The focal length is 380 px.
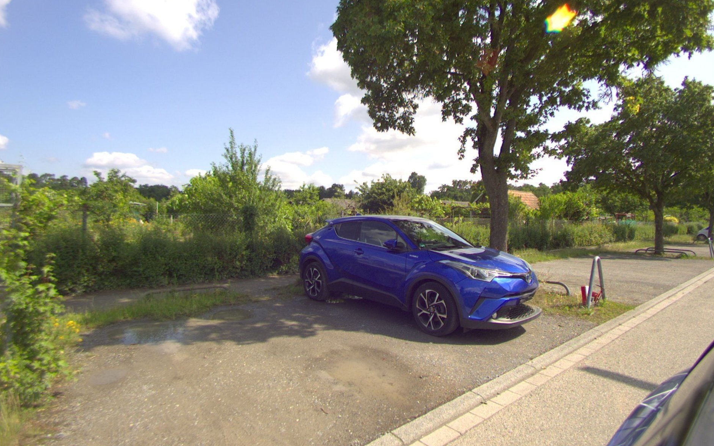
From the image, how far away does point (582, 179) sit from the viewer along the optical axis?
1915 cm

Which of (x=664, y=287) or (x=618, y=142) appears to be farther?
(x=618, y=142)

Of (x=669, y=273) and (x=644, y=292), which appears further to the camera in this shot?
(x=669, y=273)

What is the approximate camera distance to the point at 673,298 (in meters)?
7.52

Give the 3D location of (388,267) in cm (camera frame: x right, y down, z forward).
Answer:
(46, 62, 551)

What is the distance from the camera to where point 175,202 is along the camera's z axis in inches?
545

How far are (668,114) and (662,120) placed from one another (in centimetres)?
158

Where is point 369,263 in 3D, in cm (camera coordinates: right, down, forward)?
(18, 59, 577)

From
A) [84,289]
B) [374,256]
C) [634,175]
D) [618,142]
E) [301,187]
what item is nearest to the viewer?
[374,256]

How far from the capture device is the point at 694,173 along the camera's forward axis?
17900 millimetres

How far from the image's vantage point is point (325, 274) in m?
6.60

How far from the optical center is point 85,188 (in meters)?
19.7

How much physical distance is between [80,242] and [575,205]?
2552 centimetres

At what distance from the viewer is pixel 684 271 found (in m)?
11.5

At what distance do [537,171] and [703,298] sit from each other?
396 centimetres

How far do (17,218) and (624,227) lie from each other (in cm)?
3378

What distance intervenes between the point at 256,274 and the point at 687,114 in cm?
1772

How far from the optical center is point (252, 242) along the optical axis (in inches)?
372

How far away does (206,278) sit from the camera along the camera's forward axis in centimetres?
839

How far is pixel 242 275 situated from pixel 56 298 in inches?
137

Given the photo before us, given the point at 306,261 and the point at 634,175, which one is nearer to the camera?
the point at 306,261

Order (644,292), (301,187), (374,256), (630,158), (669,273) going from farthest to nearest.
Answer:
1. (301,187)
2. (630,158)
3. (669,273)
4. (644,292)
5. (374,256)

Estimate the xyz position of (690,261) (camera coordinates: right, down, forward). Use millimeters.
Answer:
(12755, 1402, 14660)
